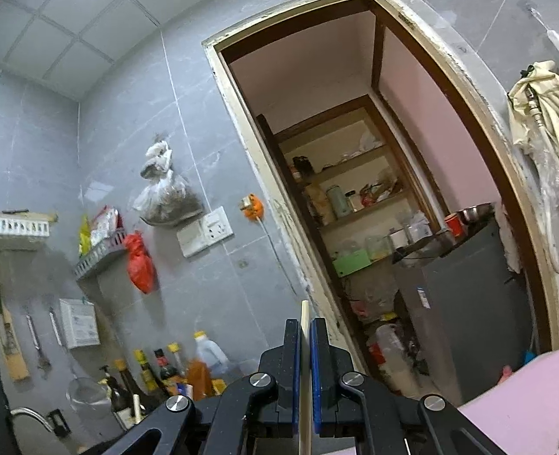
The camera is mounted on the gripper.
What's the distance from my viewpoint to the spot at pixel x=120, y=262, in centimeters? 82.4 cm
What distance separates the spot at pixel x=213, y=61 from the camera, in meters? 0.826 m
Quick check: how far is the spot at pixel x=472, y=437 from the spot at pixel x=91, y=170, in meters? 1.265 m
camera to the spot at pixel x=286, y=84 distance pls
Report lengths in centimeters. 182.2 cm
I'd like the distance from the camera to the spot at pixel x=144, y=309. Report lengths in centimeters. 77.9 cm
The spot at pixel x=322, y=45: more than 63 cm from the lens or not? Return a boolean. true
